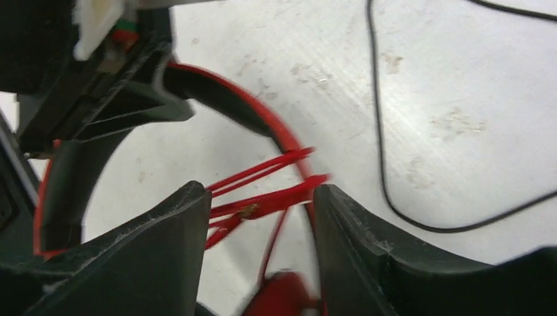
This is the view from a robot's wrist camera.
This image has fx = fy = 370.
far object the spot at (13, 121) vs the spot at (164, 206): The spot at (13, 121)
deeper of the spot at (71, 160) and the spot at (378, 133): The spot at (378, 133)
depth reading for the spot at (308, 0): 32.4 cm
camera range to the spot at (498, 55): 27.6 cm
range the spot at (308, 0) to the spot at (164, 206): 27.1 cm
viewer distance to the spot at (464, 282): 4.5 cm
est. distance the spot at (464, 282) to the spot at (71, 160): 21.5 cm
Euclidean the spot at (498, 55)–the spot at (378, 133): 10.4 cm
